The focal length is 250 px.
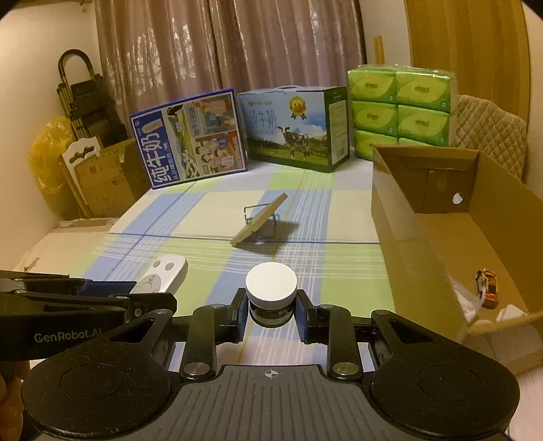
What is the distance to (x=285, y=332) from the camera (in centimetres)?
26.7

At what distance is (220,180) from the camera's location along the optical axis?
2.088 feet

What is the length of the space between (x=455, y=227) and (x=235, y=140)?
0.527m

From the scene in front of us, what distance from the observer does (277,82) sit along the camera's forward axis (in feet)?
4.387

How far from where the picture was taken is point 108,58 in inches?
51.98

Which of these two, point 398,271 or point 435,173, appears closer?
point 398,271

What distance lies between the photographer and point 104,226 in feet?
3.741

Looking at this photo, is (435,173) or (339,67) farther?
(339,67)

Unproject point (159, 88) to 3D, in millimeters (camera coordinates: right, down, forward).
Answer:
(-772, -1019, 1436)

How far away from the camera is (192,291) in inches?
13.30

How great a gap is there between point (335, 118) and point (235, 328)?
55.4 centimetres

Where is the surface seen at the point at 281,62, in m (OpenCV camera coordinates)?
(0.066, -1.014, 1.243)

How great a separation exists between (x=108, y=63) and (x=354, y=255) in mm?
2202

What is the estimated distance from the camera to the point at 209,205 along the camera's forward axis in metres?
0.533

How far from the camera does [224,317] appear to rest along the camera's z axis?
9.7cm

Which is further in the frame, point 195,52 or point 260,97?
point 195,52

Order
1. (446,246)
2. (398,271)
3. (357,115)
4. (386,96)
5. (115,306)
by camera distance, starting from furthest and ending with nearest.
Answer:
(357,115) → (386,96) → (446,246) → (398,271) → (115,306)

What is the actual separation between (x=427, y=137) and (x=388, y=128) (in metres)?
0.100

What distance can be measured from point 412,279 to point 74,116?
2006 mm

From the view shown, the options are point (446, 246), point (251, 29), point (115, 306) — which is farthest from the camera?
point (251, 29)

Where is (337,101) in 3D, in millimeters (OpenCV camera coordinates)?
(156, -309, 516)

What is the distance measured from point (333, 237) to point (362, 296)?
4.88 inches

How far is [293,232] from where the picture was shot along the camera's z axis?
41.8 centimetres
